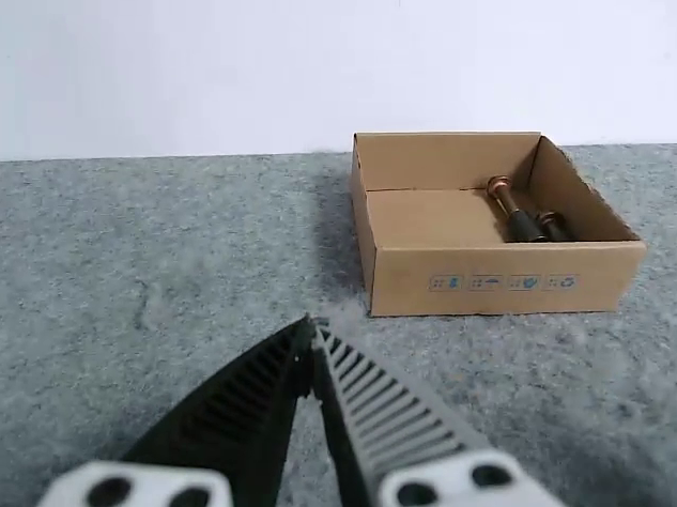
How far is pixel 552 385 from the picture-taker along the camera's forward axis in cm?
25.2

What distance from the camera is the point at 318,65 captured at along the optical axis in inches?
16.64

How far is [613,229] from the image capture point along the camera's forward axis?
296 mm

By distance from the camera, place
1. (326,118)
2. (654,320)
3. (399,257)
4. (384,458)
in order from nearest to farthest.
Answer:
(384,458), (399,257), (654,320), (326,118)

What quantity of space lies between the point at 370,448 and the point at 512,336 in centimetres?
21.9

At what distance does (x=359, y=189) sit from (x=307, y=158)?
139 mm

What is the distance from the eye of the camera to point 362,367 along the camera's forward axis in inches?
4.31

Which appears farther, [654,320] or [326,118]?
[326,118]

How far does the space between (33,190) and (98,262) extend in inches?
5.21

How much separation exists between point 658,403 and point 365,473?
23.0 cm

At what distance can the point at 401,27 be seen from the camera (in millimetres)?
409

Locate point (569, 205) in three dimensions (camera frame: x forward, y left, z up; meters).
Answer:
(0.346, -0.165, 0.034)

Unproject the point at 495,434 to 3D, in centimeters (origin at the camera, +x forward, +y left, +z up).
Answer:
(22.9, -7.4, -8.6)

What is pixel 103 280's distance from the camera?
12.47 inches

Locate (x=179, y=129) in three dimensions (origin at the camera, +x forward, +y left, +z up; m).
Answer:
(0.446, 0.147, 0.114)

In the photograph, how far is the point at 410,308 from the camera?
0.29m

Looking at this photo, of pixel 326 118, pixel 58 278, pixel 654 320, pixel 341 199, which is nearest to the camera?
pixel 654 320

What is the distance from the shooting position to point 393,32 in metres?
0.41

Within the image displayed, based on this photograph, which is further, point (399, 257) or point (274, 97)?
point (274, 97)

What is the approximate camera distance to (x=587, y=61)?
1.441ft

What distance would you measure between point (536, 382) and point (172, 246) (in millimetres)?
252

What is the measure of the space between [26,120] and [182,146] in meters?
0.13
